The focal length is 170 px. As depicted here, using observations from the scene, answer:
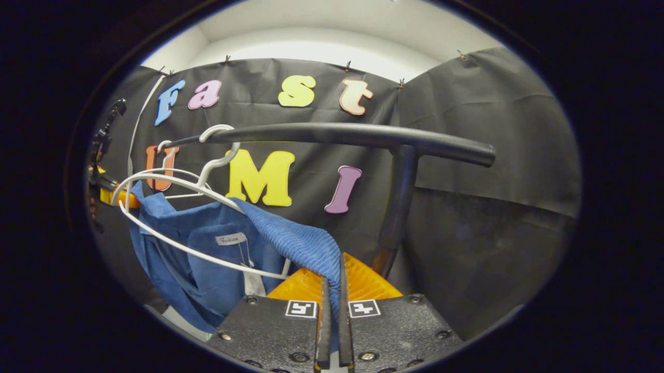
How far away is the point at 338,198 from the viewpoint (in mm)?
890

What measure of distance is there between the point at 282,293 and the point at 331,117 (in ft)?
2.927

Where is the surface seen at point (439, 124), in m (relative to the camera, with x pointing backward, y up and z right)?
(-0.572, 0.343, 0.485)

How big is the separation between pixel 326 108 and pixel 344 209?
2.123 ft

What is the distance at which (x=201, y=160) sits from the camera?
0.629 meters

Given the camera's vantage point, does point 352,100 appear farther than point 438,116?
Yes

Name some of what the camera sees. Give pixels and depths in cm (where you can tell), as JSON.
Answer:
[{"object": "clothed hanger", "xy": [181, 217]}, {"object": "rail", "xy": [353, 135]}, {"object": "blue garment", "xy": [202, 238], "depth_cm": 16.5}]

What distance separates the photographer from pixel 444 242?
52.3cm

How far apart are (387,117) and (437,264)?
3.117ft

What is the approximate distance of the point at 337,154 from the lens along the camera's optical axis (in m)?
0.852

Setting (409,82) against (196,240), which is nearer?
(196,240)

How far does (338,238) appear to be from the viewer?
0.923 metres

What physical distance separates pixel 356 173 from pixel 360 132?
782mm

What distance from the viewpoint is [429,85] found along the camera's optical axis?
0.588 metres

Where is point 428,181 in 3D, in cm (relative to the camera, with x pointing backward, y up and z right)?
(-65.8, 5.0, 43.5)

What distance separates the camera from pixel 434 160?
62.1 centimetres

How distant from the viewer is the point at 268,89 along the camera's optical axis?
2.266 feet

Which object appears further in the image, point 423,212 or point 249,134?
point 423,212
